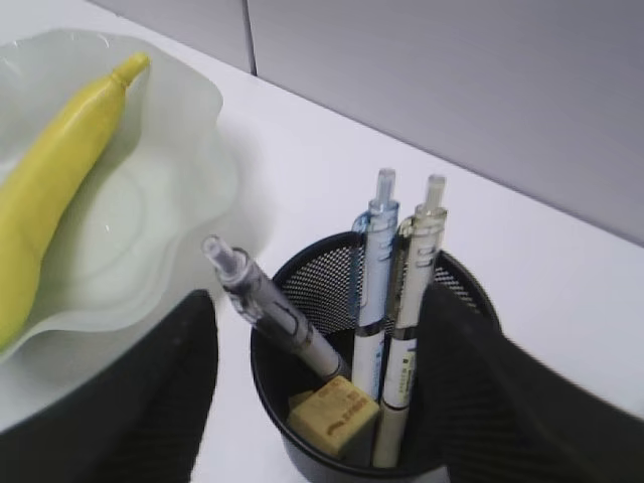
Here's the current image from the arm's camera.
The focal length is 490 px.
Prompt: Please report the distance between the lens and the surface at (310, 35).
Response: The depth is 316mm.

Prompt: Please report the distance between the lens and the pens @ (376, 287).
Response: The depth is 156mm.

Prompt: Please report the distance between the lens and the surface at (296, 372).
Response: The depth is 181mm.

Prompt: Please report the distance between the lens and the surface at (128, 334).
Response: The depth is 262mm.

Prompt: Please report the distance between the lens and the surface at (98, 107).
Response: The depth is 306mm.

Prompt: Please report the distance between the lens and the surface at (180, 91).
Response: The depth is 299mm.

